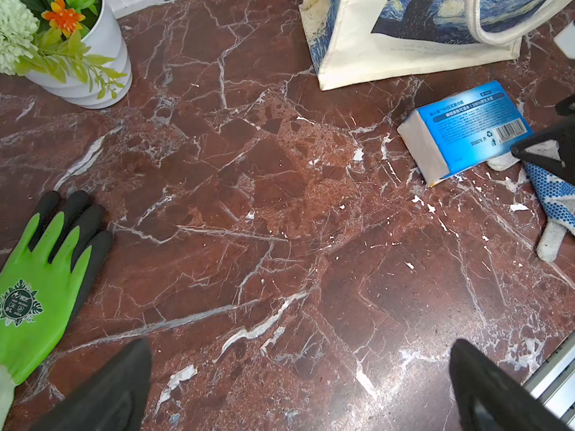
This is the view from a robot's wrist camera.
Along the approach vector, what's the offset from the TCP to the green glove? No need to be exact. Tell me briefly. -> It's 6 inches.
Tell me which way, left or right, the TCP should go for the green glove. Tell me briefly. -> The answer is left.
